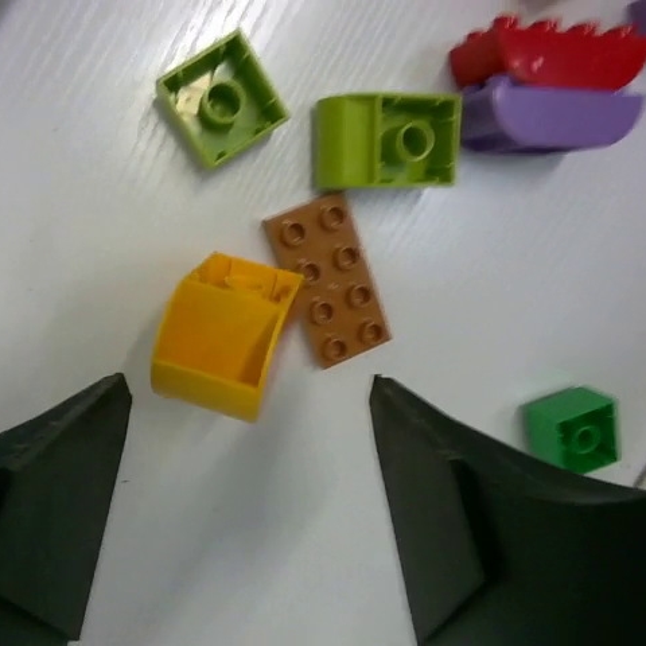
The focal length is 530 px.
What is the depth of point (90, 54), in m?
0.177
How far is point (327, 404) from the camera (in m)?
0.224
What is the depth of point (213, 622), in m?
0.235
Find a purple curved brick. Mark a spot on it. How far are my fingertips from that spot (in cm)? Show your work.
Where the fingertips would meet: pixel (247, 389), depth ≈ 14.9 cm
Purple curved brick: pixel (510, 117), depth ≈ 18.2 cm
Forward = object depth − fingertip depth = 18.2 − 14.9 = 3.3 cm
Right of the fingertips ≈ 9.0 cm
Down from the fingertips ≈ -9.0 cm
Straight-line distance = √(forward² + right² + down²) = √(3.3² + 9.0² + (-9.0)²) = 13.1 cm
